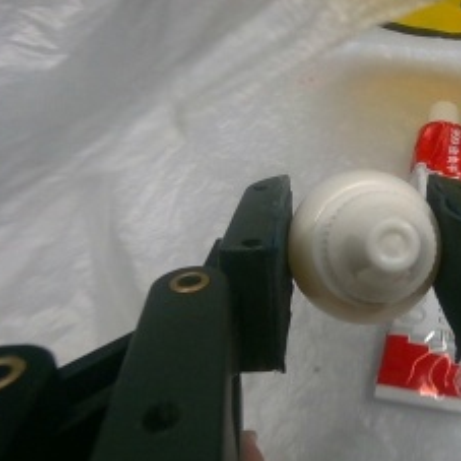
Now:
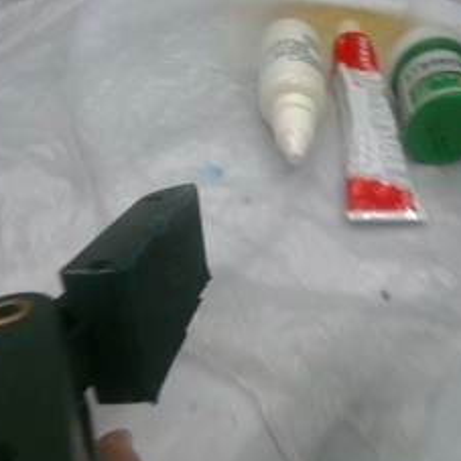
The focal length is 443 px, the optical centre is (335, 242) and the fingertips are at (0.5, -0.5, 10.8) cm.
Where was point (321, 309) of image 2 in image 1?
out of view
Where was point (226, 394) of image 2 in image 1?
out of view
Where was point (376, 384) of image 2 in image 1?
out of view
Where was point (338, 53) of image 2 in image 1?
[420, 150]
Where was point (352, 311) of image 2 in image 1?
out of view
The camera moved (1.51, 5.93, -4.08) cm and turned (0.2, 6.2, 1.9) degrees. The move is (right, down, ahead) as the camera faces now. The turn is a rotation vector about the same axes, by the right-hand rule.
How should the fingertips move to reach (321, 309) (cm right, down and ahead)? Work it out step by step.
In image 1: out of view, so can't triangulate
Depth ≈ 15.8 cm
Right of the camera = (x - centre x) * depth / focal length = (321 - 335) * 15.8 / 443 = -0.5 cm
Down from the camera = (y - centre y) * depth / focal length = (309 - 242) * 15.8 / 443 = 2.4 cm
From the fingertips = (right, down, depth) - fingertips = (-0.5, 2.4, 15.8) - (0.5, -0.5, 10.8) = (-1.0, 2.9, 5.0) cm
Would the fingertips close on that exact spot? no
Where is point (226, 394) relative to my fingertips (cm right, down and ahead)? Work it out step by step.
In image 1: out of view, so can't triangulate
Depth ≈ 13.7 cm
Right of the camera = (x - centre x) * depth / focal length = (226 - 335) * 13.7 / 443 = -3.4 cm
Down from the camera = (y - centre y) * depth / focal length = (394 - 242) * 13.7 / 443 = 4.7 cm
From the fingertips = (right, down, depth) - fingertips = (-3.4, 4.7, 13.7) - (0.5, -0.5, 10.8) = (-3.9, 5.2, 2.9) cm
Would the fingertips close on that exact spot? no
